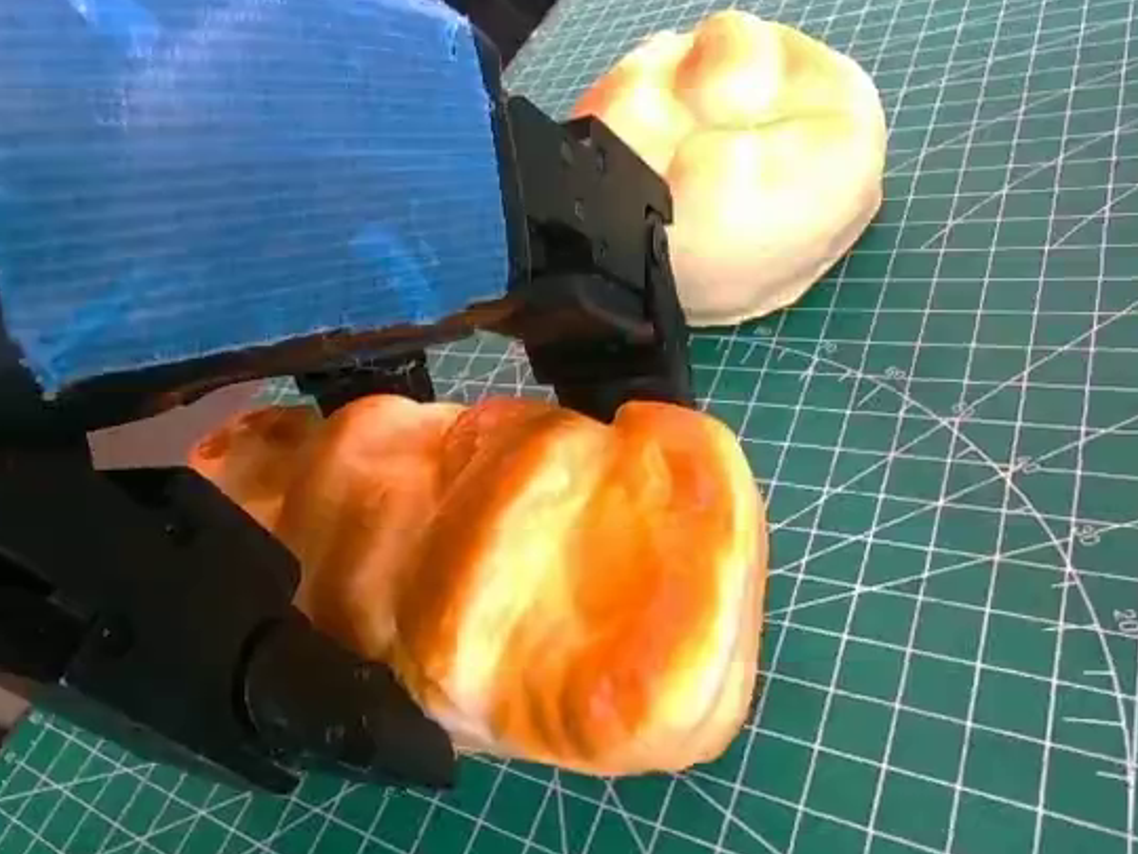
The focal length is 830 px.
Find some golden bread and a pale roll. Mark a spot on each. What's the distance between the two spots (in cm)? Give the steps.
Golden bread: pixel (525, 564), depth ≈ 10.9 cm
Pale roll: pixel (757, 152), depth ≈ 16.4 cm
Difference in the image plane ≈ 8.9 cm
Depth difference = 16.4 - 10.9 = 5.5 cm
Distance = √(difference in the image plane² + depth difference²) = √(8.9² + 5.5²) = 10.5 cm
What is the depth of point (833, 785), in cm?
12.1
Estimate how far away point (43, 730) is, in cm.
19.3
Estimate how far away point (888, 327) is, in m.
0.171
